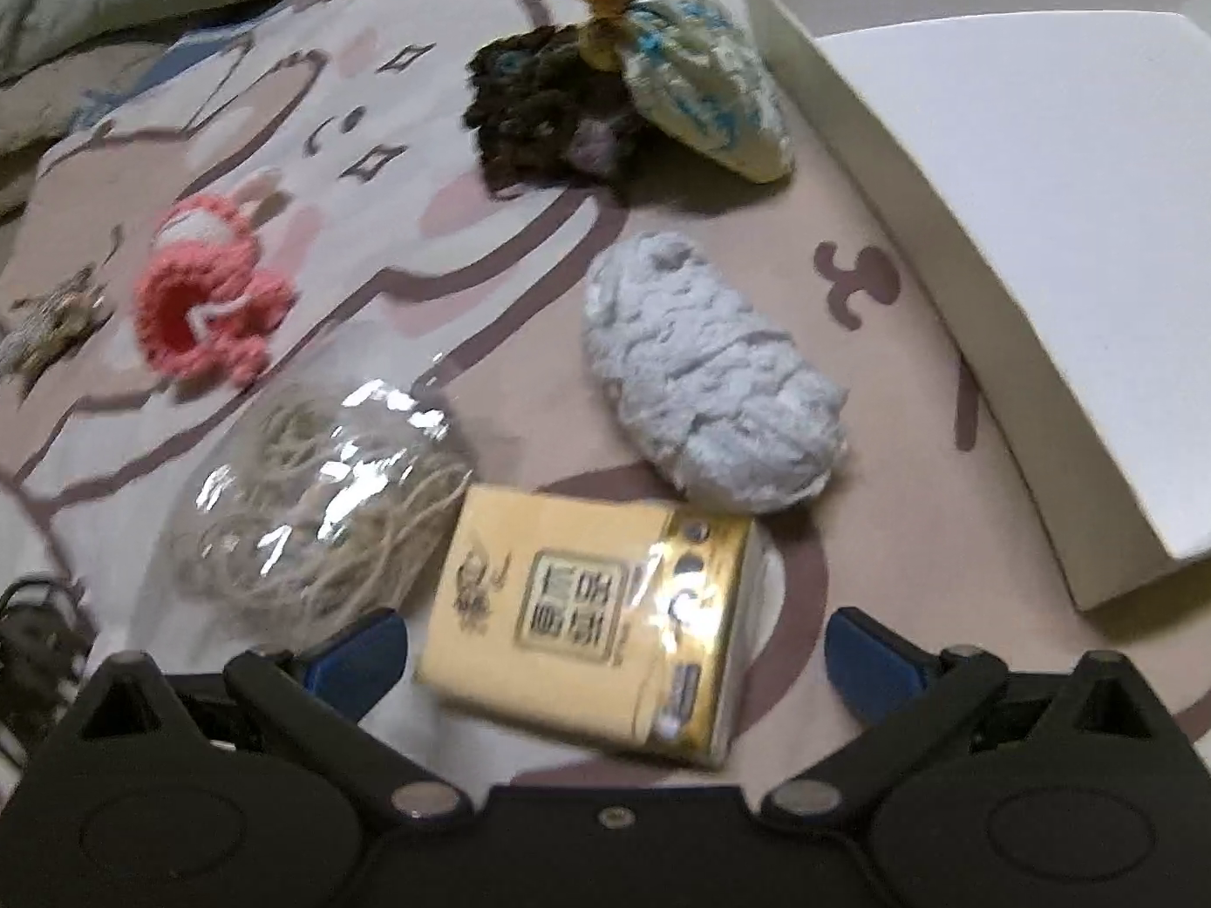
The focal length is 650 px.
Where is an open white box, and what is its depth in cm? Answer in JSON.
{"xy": [1089, 194], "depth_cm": 18.5}
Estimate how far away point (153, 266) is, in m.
0.204
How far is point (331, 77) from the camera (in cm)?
33.2
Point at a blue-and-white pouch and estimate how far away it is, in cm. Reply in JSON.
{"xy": [703, 81], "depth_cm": 17.2}
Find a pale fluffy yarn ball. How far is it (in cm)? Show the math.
Pixel: (711, 388)
Opposite edges: (636, 451), (764, 317)
Span in pixels = sqrt((764 - 636)**2 + (451 - 317)**2) = 185 px
True span ~ 4.4 cm
Distance from the camera = focal length * true span / span in pixels = 650 * 4.4 / 185 = 15.5 cm
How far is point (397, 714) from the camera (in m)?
0.165
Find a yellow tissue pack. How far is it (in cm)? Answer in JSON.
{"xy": [582, 614], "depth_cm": 14.2}
